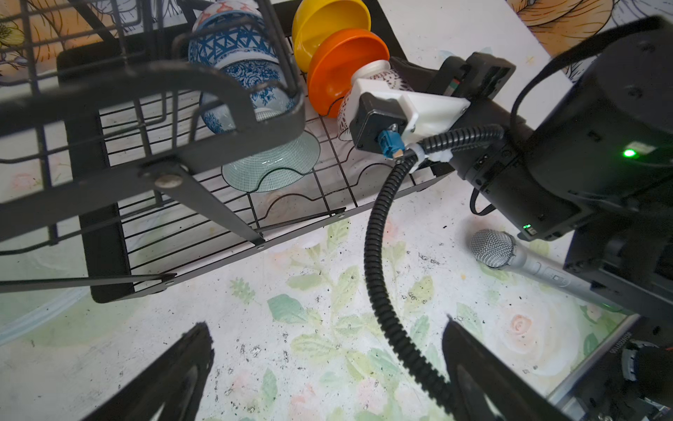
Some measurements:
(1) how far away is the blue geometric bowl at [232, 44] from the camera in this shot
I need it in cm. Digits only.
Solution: 24.1
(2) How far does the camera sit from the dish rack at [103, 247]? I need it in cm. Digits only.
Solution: 24.7
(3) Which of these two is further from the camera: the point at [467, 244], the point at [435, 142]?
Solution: point at [467, 244]
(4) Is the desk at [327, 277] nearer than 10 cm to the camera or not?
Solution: No.
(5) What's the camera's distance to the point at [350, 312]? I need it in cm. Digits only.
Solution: 30.4
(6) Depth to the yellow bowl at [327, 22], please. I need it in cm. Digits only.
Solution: 31.0
